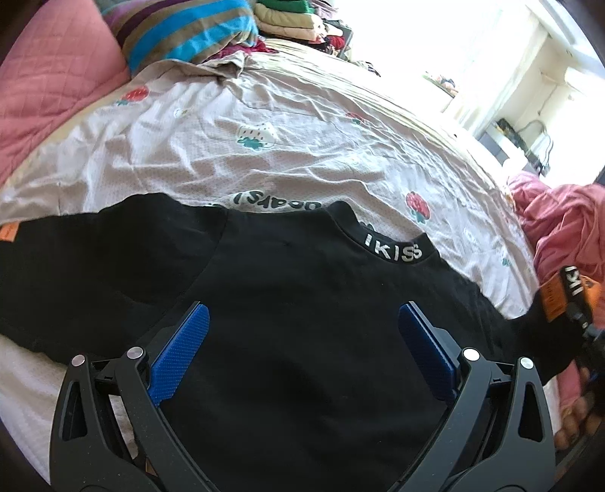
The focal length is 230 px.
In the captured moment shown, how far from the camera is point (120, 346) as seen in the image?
0.10 metres

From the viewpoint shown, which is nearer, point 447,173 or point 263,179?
point 263,179

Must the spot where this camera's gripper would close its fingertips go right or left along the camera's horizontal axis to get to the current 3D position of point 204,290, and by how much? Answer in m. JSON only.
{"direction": "left", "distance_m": 0.071}

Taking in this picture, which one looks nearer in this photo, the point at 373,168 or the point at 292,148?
the point at 292,148

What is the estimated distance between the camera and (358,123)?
455mm

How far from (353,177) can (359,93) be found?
59.1 centimetres

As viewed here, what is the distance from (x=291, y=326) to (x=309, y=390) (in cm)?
5.2

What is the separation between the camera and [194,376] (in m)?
0.12

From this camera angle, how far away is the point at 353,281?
21.6 centimetres

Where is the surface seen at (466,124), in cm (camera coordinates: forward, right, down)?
(204.5, 200.9, -142.1)

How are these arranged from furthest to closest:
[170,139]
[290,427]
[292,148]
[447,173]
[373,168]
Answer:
[447,173], [373,168], [292,148], [170,139], [290,427]

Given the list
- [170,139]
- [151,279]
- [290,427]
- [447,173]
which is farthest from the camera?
[447,173]

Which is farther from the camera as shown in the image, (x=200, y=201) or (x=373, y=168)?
(x=373, y=168)

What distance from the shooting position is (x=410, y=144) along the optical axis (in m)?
0.51

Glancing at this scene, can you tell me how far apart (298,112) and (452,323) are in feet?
1.41

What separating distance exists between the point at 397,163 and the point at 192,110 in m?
0.39

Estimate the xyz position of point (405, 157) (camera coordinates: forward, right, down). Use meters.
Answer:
(0.450, 0.225, -0.182)

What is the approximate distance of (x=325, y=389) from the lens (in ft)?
0.49

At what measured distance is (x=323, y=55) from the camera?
1065mm

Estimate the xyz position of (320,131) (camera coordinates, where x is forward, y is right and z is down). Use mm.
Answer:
(381, 33, -196)

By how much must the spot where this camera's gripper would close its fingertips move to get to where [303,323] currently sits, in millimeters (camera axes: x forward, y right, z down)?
(45, 1, 30)

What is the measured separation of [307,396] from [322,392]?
0.01m

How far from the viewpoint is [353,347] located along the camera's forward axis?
6.99 inches

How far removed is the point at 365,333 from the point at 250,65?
669 millimetres

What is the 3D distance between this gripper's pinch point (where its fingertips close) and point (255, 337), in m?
0.05

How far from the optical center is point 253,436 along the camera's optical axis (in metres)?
0.11

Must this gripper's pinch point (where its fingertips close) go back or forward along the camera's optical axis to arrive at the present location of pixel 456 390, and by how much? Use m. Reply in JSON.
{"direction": "back", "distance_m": 0.079}
